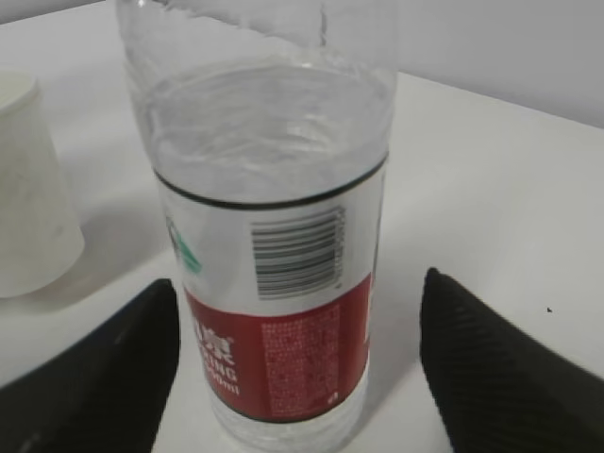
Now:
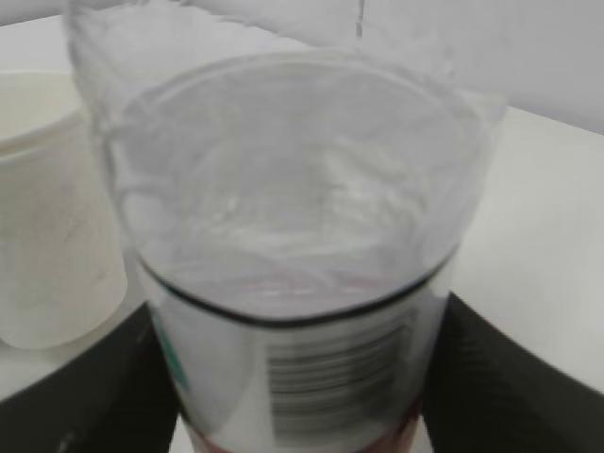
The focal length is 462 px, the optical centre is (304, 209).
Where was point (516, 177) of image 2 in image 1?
[462, 151]
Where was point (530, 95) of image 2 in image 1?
[477, 79]
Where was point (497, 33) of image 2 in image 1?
[446, 24]
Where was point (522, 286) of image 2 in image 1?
[462, 239]
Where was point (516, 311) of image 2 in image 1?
[457, 258]
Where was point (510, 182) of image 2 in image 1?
[457, 156]
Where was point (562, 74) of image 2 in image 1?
[503, 59]
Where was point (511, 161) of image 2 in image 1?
[458, 138]
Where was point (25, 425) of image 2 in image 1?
on the gripper
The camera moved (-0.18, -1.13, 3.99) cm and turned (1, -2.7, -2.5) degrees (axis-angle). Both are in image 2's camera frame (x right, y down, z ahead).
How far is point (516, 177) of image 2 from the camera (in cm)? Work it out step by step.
Match in image 1: (462, 151)
Lens distortion: small
Without the rotation = (462, 151) rotated by (-1, 2.7, 2.5) degrees = (489, 166)
Shift in x = 489 − 516 = -27 px
Pixels from centre = 489 − 304 = 185 px
Depth = (focal length × move right − pixels from centre × move ahead) / shift = (462 × (-0.18) − 185 × 3.99) / (-27) = (-83.16 − 738.15) / (-27) = -821.31 / (-27) = 30.4 cm
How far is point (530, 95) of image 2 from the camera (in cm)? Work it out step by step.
Match in image 1: (477, 79)
Lens distortion: small
Without the rotation = (477, 79) rotated by (-1, 2.7, 2.5) degrees = (507, 93)
Shift in x = 507 − 530 = -23 px
Pixels from centre = 507 − 304 = 203 px
Depth = (focal length × move right − pixels from centre × move ahead) / shift = (462 × (-0.18) − 203 × 3.99) / (-23) = (-83.16 − 809.97) / (-23) = -893.13 / (-23) = 38.8 cm
